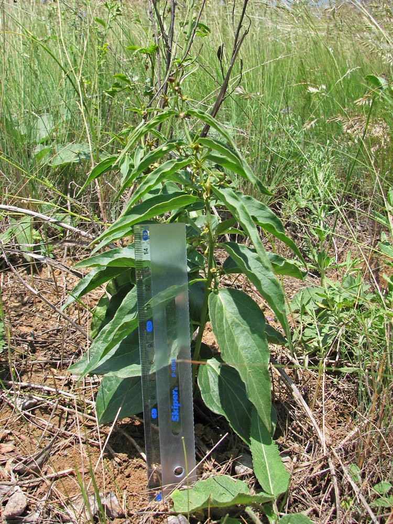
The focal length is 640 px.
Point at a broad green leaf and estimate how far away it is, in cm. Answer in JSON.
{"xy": [243, 344], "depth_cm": 36.1}
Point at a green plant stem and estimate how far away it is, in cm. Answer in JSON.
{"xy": [206, 294], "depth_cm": 38.7}
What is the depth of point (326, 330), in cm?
46.5
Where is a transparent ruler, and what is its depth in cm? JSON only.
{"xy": [165, 356], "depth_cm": 37.4}
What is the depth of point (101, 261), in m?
0.37
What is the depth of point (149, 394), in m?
0.38
